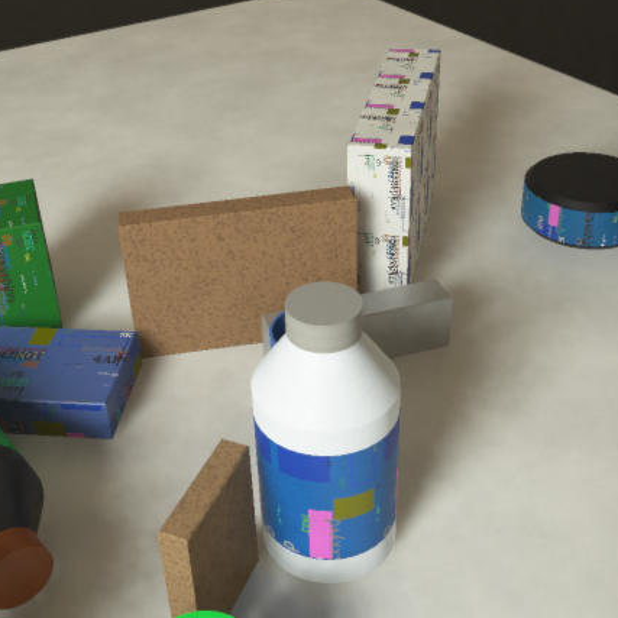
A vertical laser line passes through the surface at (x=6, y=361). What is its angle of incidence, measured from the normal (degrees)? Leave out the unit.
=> 0
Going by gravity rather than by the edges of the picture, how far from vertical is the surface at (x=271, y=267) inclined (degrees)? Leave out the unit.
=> 0
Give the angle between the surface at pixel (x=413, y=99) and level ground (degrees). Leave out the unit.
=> 0
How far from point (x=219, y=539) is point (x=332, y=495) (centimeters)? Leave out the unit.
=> 5
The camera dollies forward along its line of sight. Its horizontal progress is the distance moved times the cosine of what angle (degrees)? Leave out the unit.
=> 35
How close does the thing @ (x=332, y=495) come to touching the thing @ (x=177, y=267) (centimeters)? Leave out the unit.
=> 12
